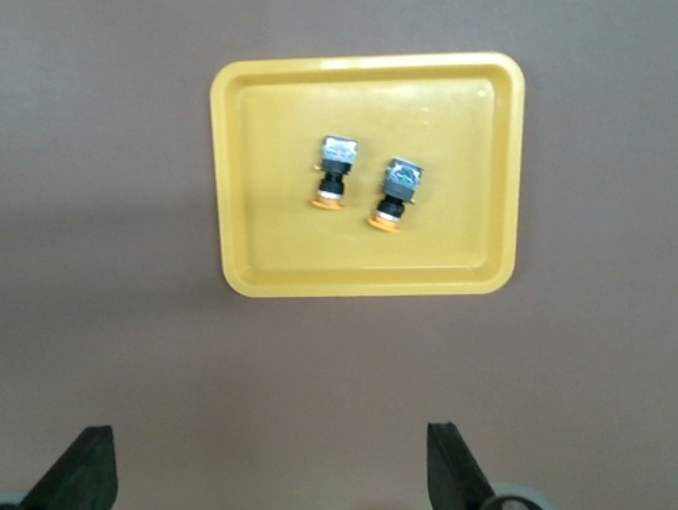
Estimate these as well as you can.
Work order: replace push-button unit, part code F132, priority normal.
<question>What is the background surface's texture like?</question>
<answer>The surface looks smooth and plain, with no clear pattern.</answer>
<question>Estimate the distance between the camera and point column 339, row 109.</question>
<answer>59.6 cm</answer>
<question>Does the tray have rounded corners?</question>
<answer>Yes, it does.</answer>
<question>Give me the range from the camera to point column 507, row 358.</question>
<answer>66.9 cm</answer>
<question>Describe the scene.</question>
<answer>A yellow rectangular tray sits on a plain greyish-brown surface, holding two small parts with orange ends, black middles and shiny, clear-looking tops. Two dark gripper fingers show at the bottom edge of the view.</answer>
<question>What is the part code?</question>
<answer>The part code is F132.</answer>
